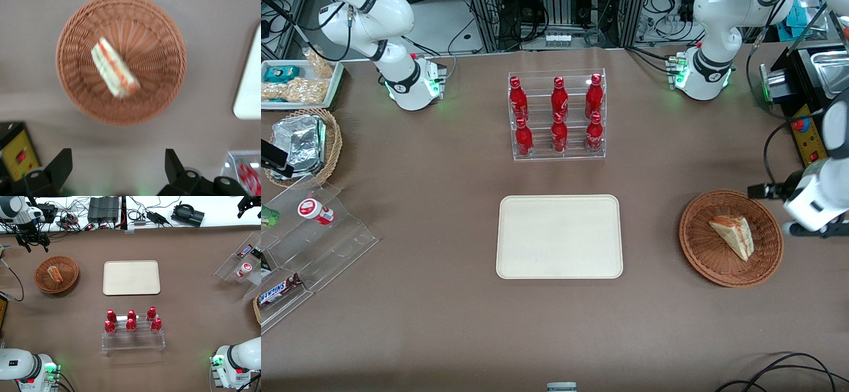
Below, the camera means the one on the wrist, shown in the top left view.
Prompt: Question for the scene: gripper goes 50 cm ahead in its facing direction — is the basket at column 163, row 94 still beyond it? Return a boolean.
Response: false

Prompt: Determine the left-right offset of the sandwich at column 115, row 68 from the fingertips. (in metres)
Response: left 0.019 m

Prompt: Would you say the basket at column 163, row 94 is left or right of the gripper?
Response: right

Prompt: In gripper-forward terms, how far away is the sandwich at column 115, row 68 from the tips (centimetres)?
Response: 16.2 cm

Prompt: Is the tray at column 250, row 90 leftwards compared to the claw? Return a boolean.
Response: false

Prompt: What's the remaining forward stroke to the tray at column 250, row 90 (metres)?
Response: 0.270 m

